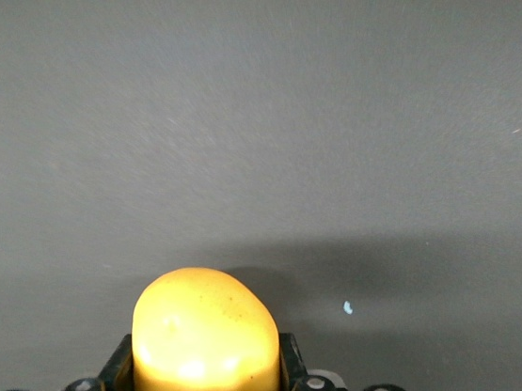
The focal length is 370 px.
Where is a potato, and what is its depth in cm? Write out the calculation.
Pixel: (203, 329)
Edges: (134, 359), (279, 359)
Apparent span = 279 - 134 = 145 px
Actual span: about 5.7 cm
Distance from the camera = focal length * actual span / apparent span = 370 * 5.7 / 145 = 14.5 cm
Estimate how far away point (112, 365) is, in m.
0.131
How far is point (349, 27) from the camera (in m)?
0.181
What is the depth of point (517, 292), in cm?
18.6
